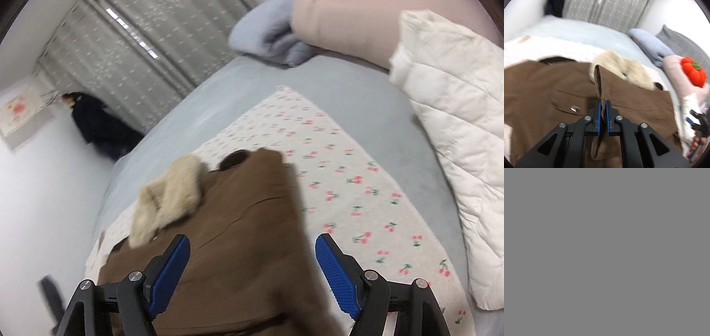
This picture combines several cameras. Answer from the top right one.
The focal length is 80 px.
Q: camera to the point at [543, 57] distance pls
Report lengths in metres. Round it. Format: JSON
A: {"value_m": 0.24}
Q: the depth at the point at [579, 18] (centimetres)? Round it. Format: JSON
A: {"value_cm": 148}
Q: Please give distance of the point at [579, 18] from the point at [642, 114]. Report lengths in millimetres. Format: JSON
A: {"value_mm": 2263}
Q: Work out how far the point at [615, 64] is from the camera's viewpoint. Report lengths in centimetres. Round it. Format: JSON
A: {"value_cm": 29}
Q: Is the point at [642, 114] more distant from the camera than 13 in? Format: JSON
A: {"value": false}
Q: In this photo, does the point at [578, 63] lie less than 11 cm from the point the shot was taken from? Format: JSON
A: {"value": false}
